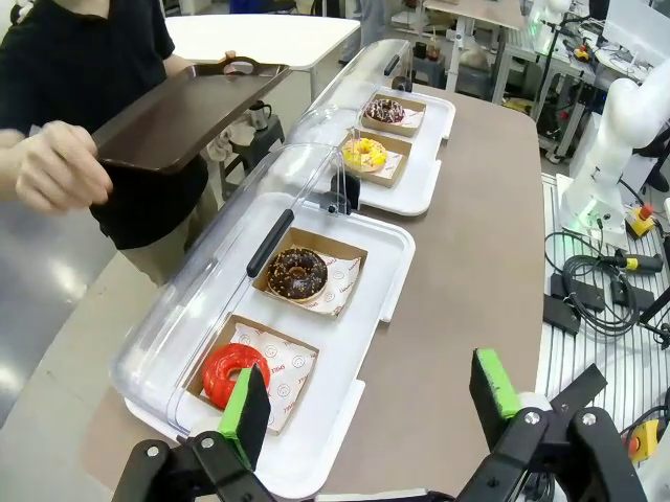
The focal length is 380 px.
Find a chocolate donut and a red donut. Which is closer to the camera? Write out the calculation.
Chocolate donut: pixel (296, 272), depth: about 57.8 cm
Red donut: pixel (231, 358), depth: about 48.3 cm
Compare the depths: 48.3 < 57.8
Closer: red donut
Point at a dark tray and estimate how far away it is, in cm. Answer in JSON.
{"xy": [163, 130], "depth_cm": 59.5}
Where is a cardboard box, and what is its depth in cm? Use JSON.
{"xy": [408, 133], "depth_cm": 82.6}
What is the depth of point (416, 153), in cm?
80.2
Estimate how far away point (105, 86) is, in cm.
55.5
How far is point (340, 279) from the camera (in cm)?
59.1
